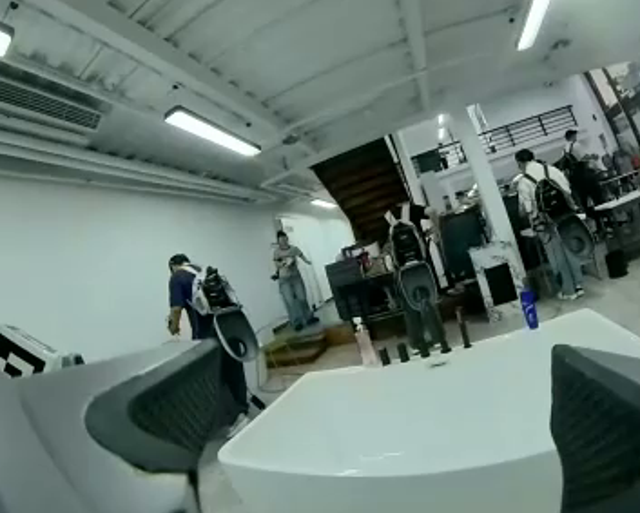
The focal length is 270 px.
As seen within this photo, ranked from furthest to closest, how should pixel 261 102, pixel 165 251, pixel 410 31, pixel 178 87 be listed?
pixel 165 251 > pixel 261 102 > pixel 178 87 > pixel 410 31

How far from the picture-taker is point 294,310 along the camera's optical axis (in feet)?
13.527

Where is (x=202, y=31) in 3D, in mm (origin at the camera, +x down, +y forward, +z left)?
(-1527, 1553, 919)

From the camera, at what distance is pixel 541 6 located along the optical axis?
3.696 ft

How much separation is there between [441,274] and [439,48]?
273.6 centimetres

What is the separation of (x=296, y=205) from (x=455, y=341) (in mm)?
4328

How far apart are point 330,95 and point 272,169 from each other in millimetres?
1719

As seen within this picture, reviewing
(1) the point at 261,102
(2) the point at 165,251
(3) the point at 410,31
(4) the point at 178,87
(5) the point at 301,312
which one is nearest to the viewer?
(3) the point at 410,31

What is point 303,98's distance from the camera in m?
2.699

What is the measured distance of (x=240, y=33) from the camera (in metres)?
1.655

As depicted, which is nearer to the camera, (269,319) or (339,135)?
(339,135)

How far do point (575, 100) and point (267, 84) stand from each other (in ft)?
17.493

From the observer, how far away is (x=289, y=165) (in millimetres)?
4070

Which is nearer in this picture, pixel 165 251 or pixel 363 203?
pixel 165 251

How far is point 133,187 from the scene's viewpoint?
285.7 cm

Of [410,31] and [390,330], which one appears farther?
[390,330]

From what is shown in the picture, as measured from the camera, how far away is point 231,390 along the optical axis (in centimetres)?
220.4

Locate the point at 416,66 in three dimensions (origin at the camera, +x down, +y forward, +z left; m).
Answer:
(-1.888, 2.206, -0.889)

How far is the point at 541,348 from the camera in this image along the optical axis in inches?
32.07

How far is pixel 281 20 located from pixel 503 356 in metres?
2.457

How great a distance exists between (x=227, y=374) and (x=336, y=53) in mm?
2878

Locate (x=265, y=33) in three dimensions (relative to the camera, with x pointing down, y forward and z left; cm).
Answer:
(-164.7, 170.6, 49.2)

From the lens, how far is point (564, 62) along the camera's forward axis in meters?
2.110
